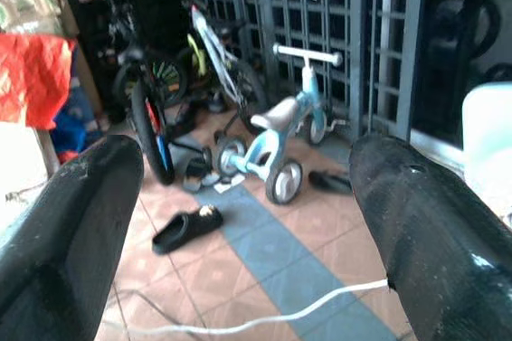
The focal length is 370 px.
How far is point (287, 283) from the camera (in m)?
1.06
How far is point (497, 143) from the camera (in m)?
0.56
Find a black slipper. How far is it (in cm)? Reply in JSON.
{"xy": [184, 227], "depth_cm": 121.6}
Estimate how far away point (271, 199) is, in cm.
127.9
